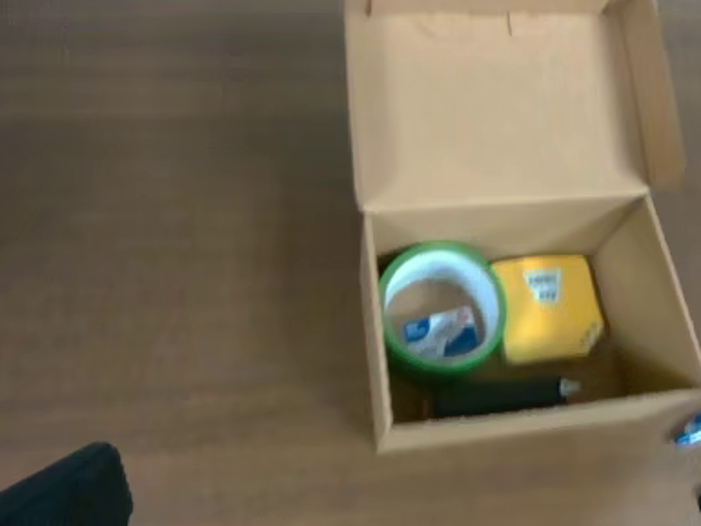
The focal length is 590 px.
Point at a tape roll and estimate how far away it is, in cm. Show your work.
Position in the image: (441, 261)
Edges: (436, 242), (451, 379)
Size in the image = sqrt((451 - 436)**2 + (379 - 242)**2) = 138 px
True size ~ 9.5 cm
Depth = focal length * true size / size in the image = 590 * 9.5 / 138 = 40.6 cm
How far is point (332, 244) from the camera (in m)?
0.47
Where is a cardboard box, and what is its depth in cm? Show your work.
Position in the image: (518, 133)
Edges: (362, 211), (677, 180)
Size in the image = sqrt((677 - 362)**2 + (211 - 180)**2) = 317 px
True size ~ 20.2 cm
Depth = focal length * true size / size in the image = 590 * 20.2 / 317 = 37.6 cm
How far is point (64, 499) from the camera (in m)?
0.08
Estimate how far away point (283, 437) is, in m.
0.40
